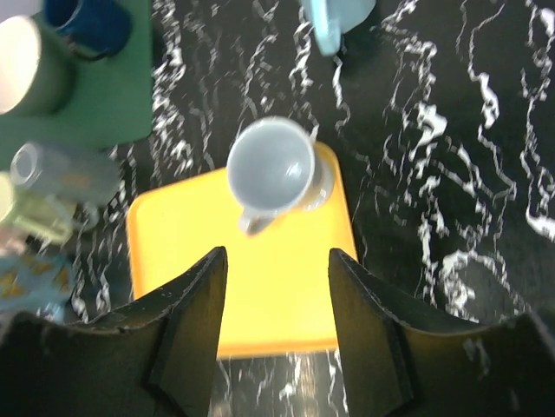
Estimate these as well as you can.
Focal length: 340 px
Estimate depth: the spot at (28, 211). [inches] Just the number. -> 19
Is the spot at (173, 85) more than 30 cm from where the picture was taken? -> Yep.
